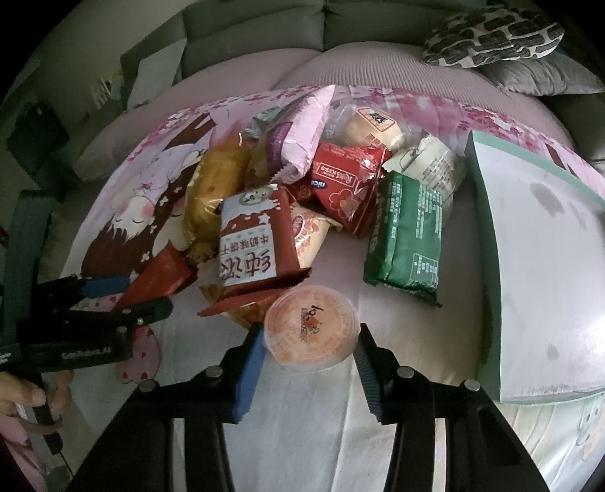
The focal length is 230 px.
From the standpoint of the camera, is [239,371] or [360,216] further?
[360,216]

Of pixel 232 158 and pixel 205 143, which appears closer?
pixel 232 158

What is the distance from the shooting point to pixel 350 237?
0.17m

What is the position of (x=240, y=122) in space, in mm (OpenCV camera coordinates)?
(-96, -209, 280)

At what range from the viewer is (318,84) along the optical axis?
1.134 feet

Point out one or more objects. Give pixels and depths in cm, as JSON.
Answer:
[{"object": "orange jelly cup", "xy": [310, 327], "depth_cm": 11.4}, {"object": "green packet", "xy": [408, 231], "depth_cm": 12.6}]

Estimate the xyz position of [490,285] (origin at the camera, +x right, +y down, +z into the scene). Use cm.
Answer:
(11.6, 1.2, 11.3)

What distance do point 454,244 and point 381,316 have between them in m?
0.08

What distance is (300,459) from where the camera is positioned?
0.11 m

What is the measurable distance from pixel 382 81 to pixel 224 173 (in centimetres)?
35.1

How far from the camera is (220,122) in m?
0.29

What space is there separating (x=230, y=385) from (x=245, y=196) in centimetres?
10.4

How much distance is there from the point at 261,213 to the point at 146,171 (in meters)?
0.29

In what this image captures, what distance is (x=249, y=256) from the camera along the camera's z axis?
0.11m

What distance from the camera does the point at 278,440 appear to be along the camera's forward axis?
0.373 ft

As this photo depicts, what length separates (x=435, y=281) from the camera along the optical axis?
122mm

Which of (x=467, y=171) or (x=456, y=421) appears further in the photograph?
(x=467, y=171)

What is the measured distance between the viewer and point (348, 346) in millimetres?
106
